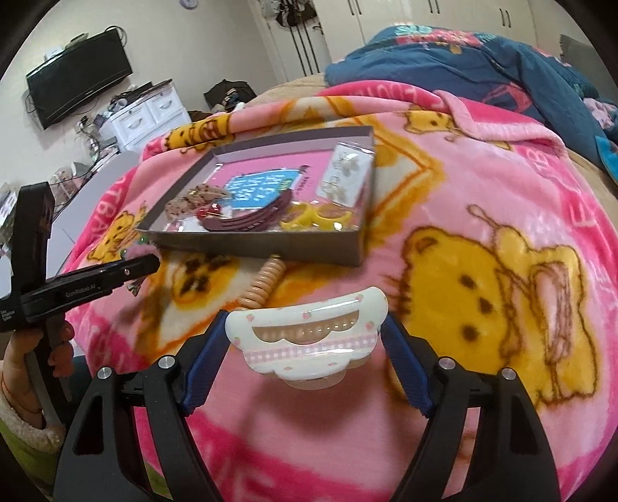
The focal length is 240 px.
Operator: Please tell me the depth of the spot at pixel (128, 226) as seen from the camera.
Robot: That's 38.6 cm.
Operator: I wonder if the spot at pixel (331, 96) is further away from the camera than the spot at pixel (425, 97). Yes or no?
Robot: Yes
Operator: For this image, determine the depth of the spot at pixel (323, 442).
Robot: Depth: 10.7 cm.
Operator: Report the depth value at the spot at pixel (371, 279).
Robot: I'd estimate 18.6 cm.
